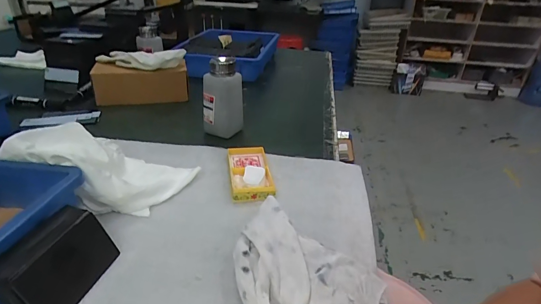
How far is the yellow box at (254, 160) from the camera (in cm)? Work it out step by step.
Edge pixels: (251, 147), (251, 201)
Physical size ~ 7.3 cm
Size in the image = 201 - 147 = 54 px
Focal length ~ 340 px
Distance from the camera = focal length * physical size / size in the image = 340 * 7.3 / 54 = 46.0 cm
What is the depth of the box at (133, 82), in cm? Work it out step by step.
Edge pixels: (92, 84), (187, 81)
Physical size ~ 19.6 cm
Size in the image = sqrt((187 - 92)**2 + (84 - 81)**2) = 95 px
Distance from the camera = focal length * physical size / size in the image = 340 * 19.6 / 95 = 70.1 cm
